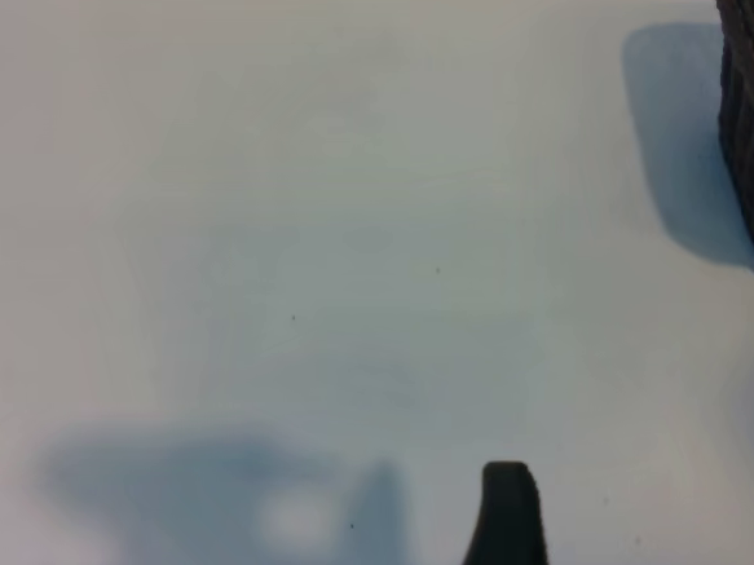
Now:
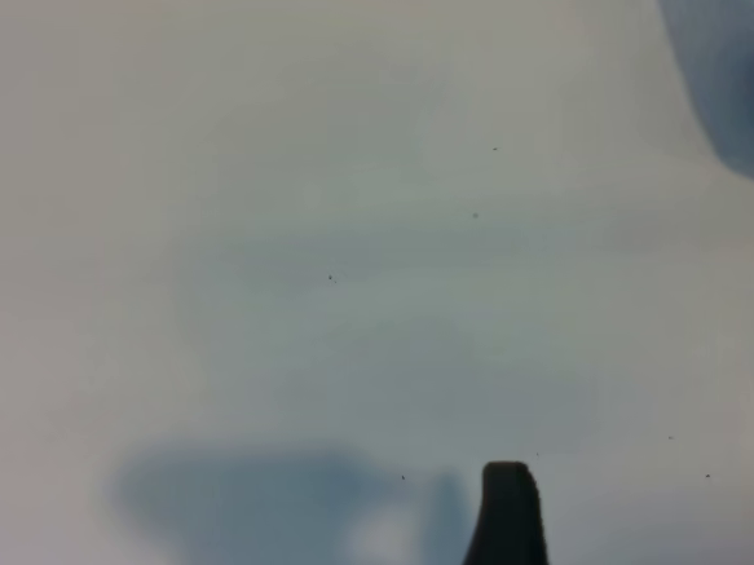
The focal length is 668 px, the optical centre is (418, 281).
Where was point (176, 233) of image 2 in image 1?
[146, 263]
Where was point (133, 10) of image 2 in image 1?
[117, 31]
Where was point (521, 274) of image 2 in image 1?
[477, 330]
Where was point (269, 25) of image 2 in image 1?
[252, 59]
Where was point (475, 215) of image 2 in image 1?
[438, 268]
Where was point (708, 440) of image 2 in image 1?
[636, 502]
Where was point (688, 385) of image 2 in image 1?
[623, 449]
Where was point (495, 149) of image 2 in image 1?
[462, 204]
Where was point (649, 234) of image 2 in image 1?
[599, 300]
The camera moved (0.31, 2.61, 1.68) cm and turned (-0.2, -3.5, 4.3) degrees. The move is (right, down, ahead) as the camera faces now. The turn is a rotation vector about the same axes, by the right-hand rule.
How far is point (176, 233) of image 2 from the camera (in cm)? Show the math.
Same point in image 1: (146, 263)
Lens distortion: small
Without the rotation = (146, 263) rotated by (0.2, 3.5, -4.3) degrees = (192, 280)
Disparity in y = 280 - 233 = 47 px
Pixels from centre = 280 - 281 = -1 px
Depth = (focal length · move down - pixels from centre · move ahead) / disparity = (668 · 2.61 - (-1) · 1.68) / 47 = (1743.48 - (-1.68)) / 47 = 1745.16 / 47 = 37.1 cm
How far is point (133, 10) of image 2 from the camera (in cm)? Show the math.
Same point in image 1: (117, 31)
Lens distortion: small
Without the rotation = (117, 31) rotated by (0.2, 3.5, -4.3) degrees = (147, 56)
Disparity in y = 56 - 10 = 46 px
Pixels from centre = 56 - 281 = -225 px
Depth = (focal length · move down - pixels from centre · move ahead) / disparity = (668 · 2.61 - (-225) · 1.68) / 46 = (1743.48 - (-378)) / 46 = 2121.48 / 46 = 46.1 cm
